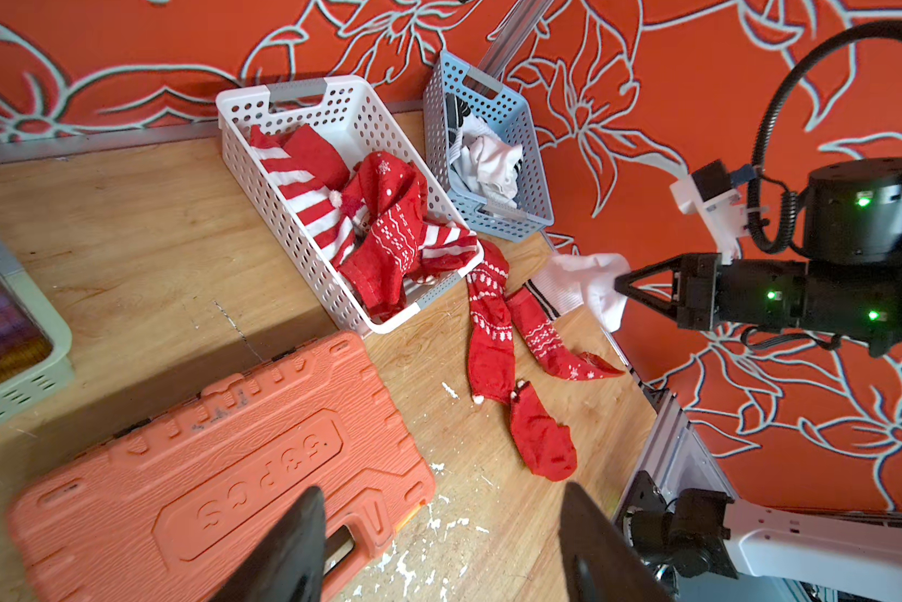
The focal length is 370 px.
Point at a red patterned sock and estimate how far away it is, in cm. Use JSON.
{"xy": [490, 353], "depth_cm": 53.9}
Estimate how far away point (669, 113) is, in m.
0.606
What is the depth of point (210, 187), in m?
0.425
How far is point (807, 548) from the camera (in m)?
0.418
